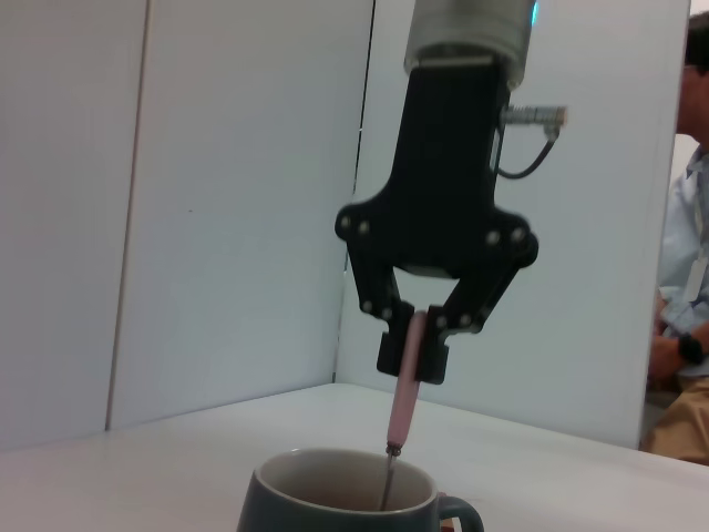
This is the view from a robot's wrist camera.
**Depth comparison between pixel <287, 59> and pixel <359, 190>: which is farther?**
Pixel <359, 190>.

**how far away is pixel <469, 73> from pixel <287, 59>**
Around 52.5 cm.

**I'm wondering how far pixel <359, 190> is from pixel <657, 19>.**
Around 41.4 cm.

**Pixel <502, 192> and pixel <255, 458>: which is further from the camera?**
Pixel <502, 192>.

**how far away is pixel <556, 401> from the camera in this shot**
Around 81.9 cm.

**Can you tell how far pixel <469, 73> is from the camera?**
Around 28.1 cm.

